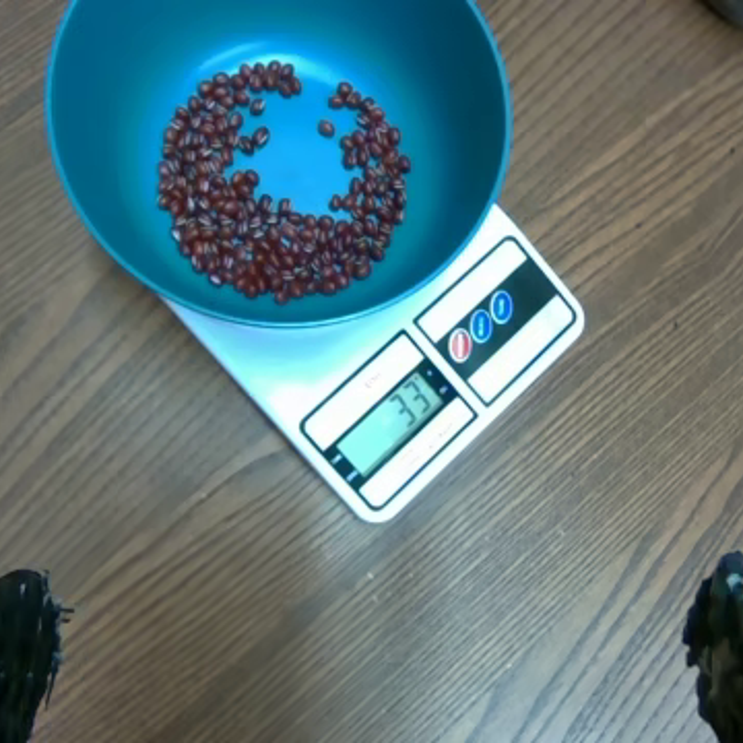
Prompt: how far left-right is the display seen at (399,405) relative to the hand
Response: 0.7 cm right

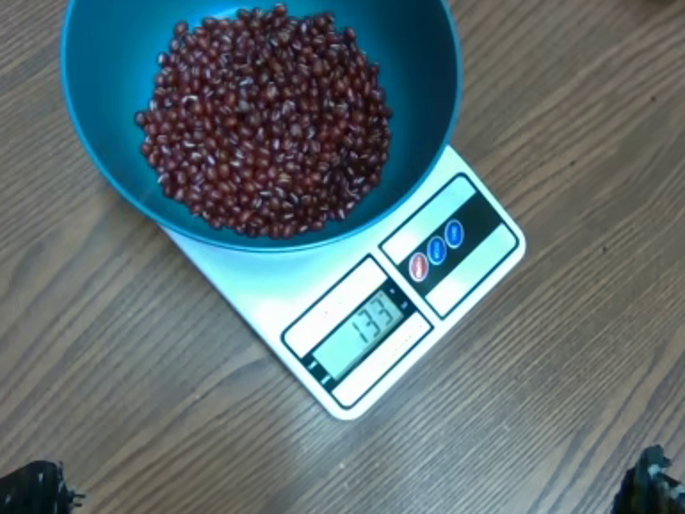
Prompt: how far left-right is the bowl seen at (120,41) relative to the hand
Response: 10.8 cm left

